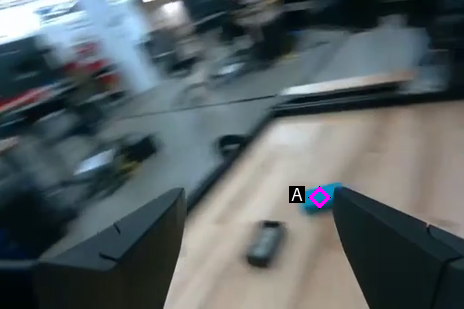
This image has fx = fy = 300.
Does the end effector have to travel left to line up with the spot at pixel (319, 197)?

No

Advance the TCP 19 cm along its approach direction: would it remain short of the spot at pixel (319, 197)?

Yes

